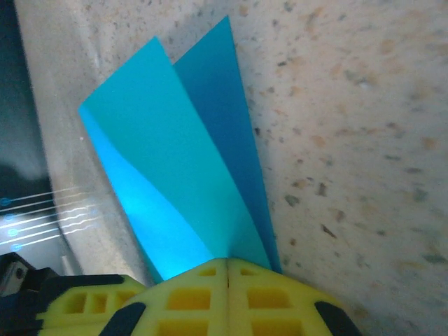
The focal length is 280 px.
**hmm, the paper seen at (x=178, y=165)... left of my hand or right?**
Going by the photo, left.

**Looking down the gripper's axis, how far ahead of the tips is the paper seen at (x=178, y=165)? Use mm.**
31 millimetres forward.

